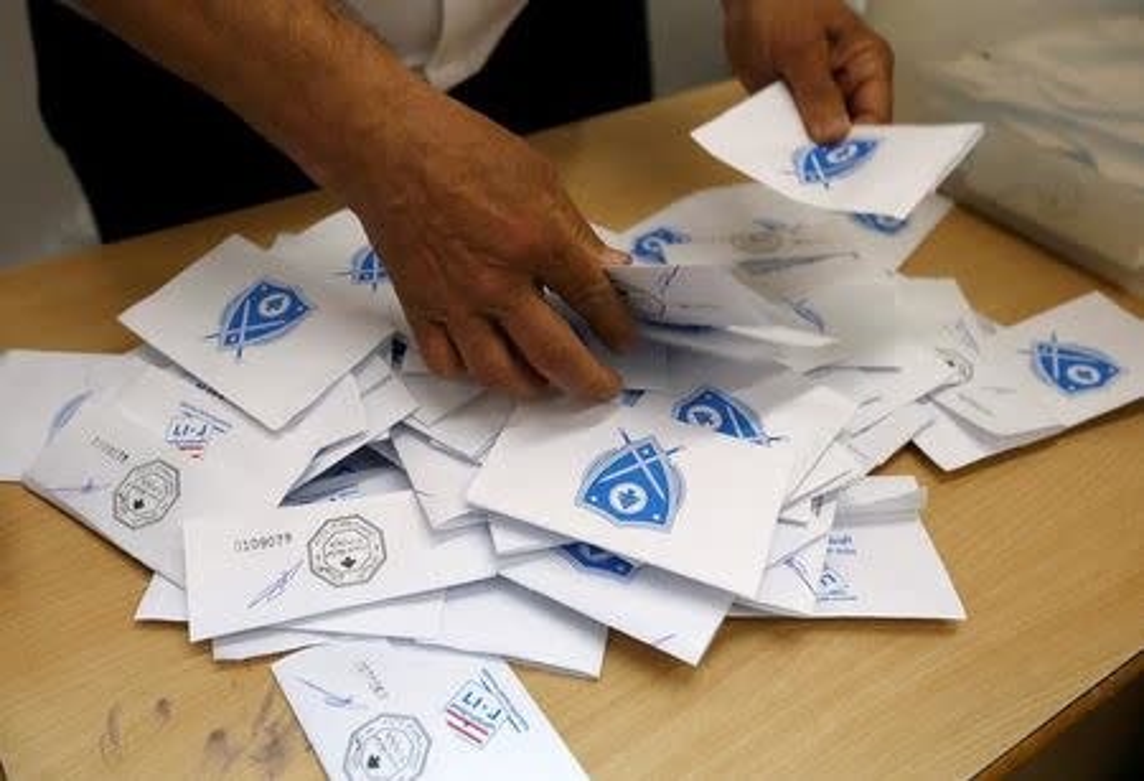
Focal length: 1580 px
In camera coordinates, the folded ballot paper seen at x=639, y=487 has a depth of 0.705 meters.
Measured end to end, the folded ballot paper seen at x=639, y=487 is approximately 0.130 meters.
